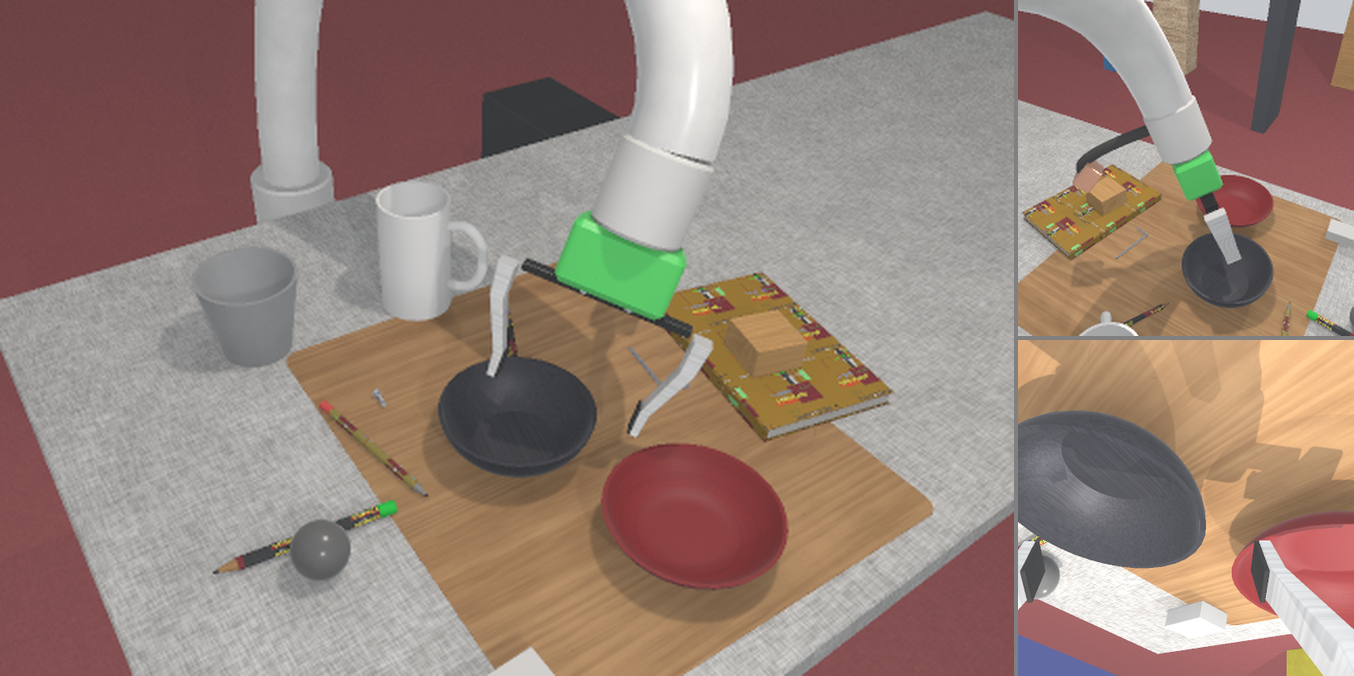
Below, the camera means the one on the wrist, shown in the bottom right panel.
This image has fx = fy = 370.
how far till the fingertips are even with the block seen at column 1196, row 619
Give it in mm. 101 mm
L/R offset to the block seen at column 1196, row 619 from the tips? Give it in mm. right by 39 mm
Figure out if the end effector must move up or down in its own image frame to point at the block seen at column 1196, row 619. down
